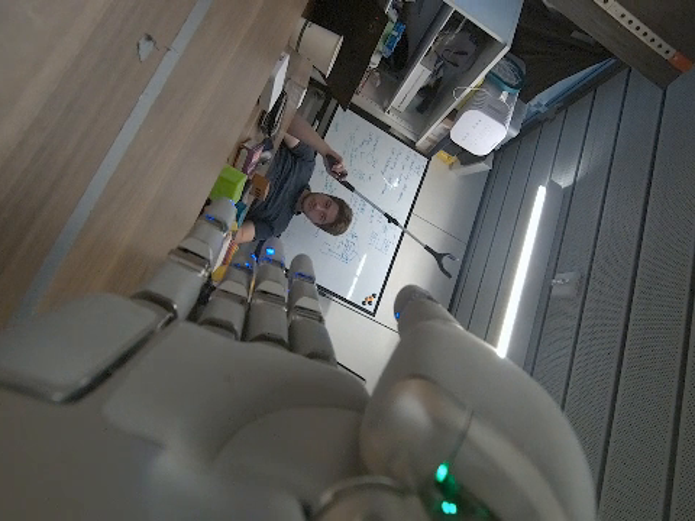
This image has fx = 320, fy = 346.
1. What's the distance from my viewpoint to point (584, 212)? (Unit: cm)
I'd estimate 182.1 cm.
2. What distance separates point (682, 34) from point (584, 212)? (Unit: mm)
Roughly 746 mm.
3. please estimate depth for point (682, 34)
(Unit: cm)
Roughly 140.3 cm.
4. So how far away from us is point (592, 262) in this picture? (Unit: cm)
Close to 166.8 cm.
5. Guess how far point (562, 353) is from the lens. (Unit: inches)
Estimated at 63.9 in.
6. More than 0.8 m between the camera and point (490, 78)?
yep
